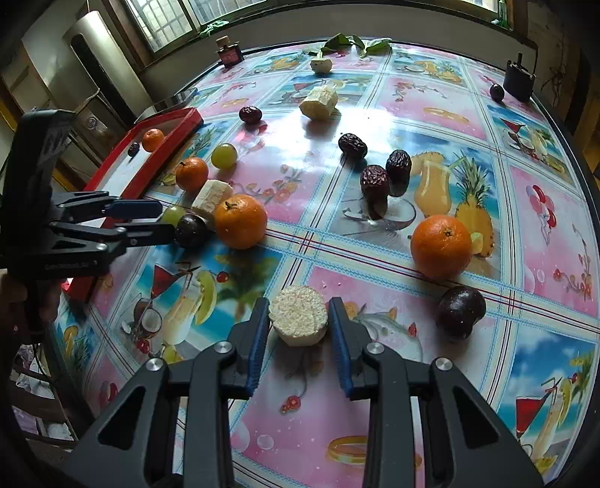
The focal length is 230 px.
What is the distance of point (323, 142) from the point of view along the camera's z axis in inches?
7.53

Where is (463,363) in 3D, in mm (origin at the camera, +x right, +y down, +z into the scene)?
(91, 64, 90)

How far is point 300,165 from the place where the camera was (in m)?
0.183

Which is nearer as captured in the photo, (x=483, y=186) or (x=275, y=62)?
(x=483, y=186)

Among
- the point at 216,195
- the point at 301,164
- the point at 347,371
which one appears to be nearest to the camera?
the point at 347,371

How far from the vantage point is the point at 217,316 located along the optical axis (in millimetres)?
140

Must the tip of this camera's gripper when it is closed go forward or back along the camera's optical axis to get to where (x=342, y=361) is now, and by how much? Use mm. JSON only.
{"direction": "back", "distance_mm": 55}

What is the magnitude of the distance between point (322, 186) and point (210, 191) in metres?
0.084

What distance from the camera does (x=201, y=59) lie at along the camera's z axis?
3.444ft

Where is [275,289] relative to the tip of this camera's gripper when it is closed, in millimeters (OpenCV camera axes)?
(-15, -11, 11)

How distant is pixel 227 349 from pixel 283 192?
0.128 meters

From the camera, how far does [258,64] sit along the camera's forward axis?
38.0 cm

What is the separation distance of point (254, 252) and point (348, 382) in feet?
0.359

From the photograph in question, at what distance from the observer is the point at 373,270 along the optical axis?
5.11 inches

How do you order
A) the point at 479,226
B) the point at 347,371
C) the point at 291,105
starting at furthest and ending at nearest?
the point at 291,105, the point at 479,226, the point at 347,371

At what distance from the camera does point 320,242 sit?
0.147 metres

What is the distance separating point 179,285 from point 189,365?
0.103 m

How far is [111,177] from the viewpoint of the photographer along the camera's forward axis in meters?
0.300

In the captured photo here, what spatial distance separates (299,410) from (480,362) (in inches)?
4.14

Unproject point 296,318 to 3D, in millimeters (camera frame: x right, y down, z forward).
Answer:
(0, 34, 107)

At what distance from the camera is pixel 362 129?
19.0cm

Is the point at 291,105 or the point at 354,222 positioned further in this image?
the point at 291,105

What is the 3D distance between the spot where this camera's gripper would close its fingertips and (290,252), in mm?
39

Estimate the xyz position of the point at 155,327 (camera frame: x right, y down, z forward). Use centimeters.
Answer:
(-10.9, 6.1, 14.5)

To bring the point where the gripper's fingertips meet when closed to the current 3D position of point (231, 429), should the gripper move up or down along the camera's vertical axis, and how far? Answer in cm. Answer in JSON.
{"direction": "down", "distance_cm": 7.0}

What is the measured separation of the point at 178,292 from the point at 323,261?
10.9 centimetres

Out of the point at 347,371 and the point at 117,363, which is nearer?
the point at 347,371
